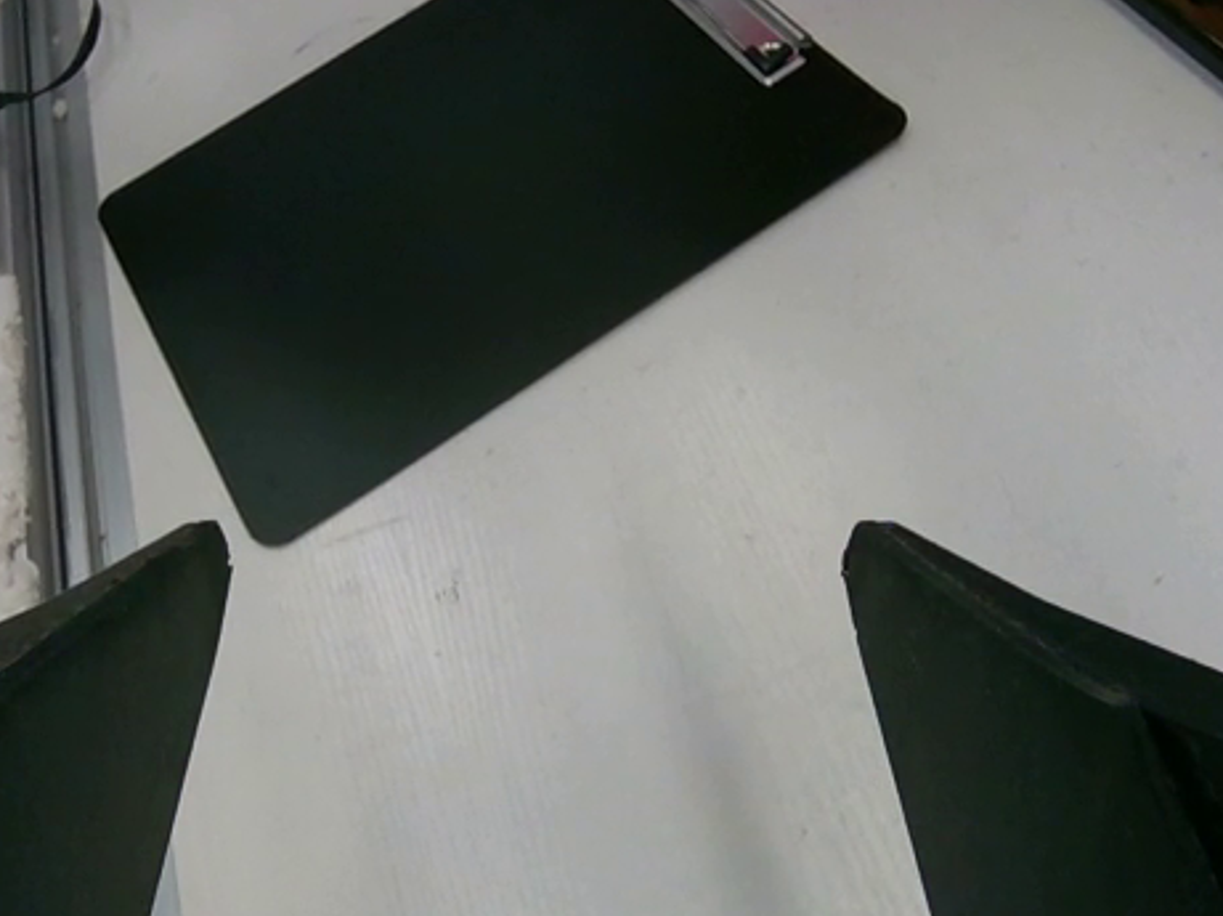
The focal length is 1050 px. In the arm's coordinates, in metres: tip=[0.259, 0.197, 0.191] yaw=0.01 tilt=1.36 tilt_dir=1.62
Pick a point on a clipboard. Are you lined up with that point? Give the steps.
Clipboard: at (401, 240)
Where the gripper would land if lowered vertically: (667, 777)
Offset right in the picture ≈ -0.098 m
Offset up in the picture ≈ 0.222 m
Picture right, in the arm's axes = (cos(yaw), sin(yaw)) = (cos(0.01), sin(0.01)) = (1.000, 0.010)
Picture up, in the arm's axes = (-sin(yaw), cos(yaw)) = (-0.010, 1.000)
Move = offset right * picture right + offset up * picture up = -0.098 * (1.000, 0.010) + 0.222 * (-0.010, 1.000) = (-0.100, 0.221) m
Goal = tip + move = (0.259, 0.197) + (-0.100, 0.221) = (0.159, 0.418) m
Length of the move = sqrt((-0.100)^2 + 0.221^2) = 0.243 m
Lined up (within 0.02 m)? 0.243 >= 0.02, so no
